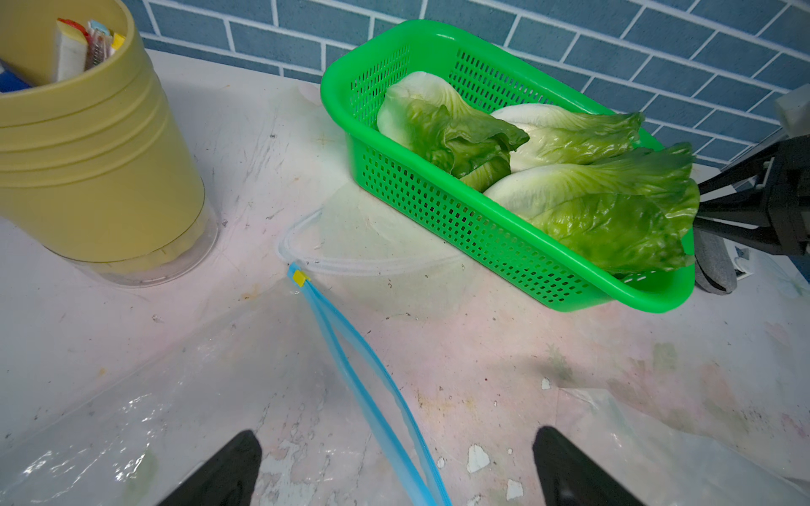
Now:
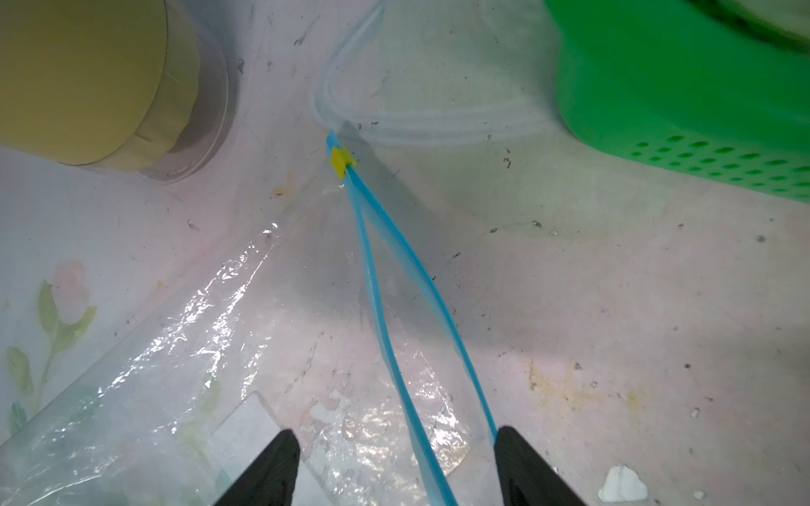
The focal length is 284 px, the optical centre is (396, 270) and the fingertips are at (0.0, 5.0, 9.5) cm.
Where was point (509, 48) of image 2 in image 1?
[384, 238]
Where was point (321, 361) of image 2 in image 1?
[274, 417]
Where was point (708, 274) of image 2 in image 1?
[481, 334]
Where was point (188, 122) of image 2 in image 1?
[190, 247]
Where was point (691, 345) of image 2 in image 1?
[484, 369]
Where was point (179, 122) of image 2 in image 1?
[186, 246]
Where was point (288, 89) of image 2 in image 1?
[259, 239]
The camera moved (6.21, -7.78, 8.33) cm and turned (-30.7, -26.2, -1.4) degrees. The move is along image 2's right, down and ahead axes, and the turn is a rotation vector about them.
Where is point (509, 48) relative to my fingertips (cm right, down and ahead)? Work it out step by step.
In image 1: (384, 238)
Lens distortion: small
With the camera's turn undone = (384, 238) rotated by (30.7, 26.2, 1.4) degrees = (544, 38)
Shift in x = 544 - 509 = 35 px
Pixels from centre = 544 - 396 = 148 px
Depth = (focal length * move right - pixels from centre * move ahead) / shift = (284 * 6.21 - 148 * 8.33) / 35 = (1763.64 - 1232.84) / 35 = 530.8 / 35 = 15.2 cm
Right of the camera ~ 6.1 cm
Down from the camera ~ -11.2 cm
From the fingertips = (right, down, depth) - fingertips = (6.1, -11.2, 15.2) - (0.0, 5.0, 9.5) = (6.1, -16.2, 5.7) cm
Between the fingers? no
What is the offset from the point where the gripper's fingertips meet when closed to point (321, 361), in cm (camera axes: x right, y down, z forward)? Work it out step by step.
In image 1: (274, 417)
Lens distortion: small
With the camera's turn undone = (274, 417) rotated by (30.7, 26.2, 1.4) degrees = (417, 246)
Shift in y = 246 - 361 = -115 px
Pixels from centre = 246 - 270 = -24 px
Depth = (focal length * move down - pixels from centre * move ahead) / shift = (284 * (-7.78) - (-24) * 8.33) / (-115) = (-2209.52 - (-199.92)) / (-115) = -2009.6 / (-115) = 17.5 cm
Right of the camera ~ -4.6 cm
Down from the camera ~ 5.2 cm
From the fingertips = (right, down, depth) - fingertips = (-4.6, 5.2, 17.5) - (0.0, 5.0, 9.5) = (-4.6, 0.2, 8.0) cm
Between the fingers? no
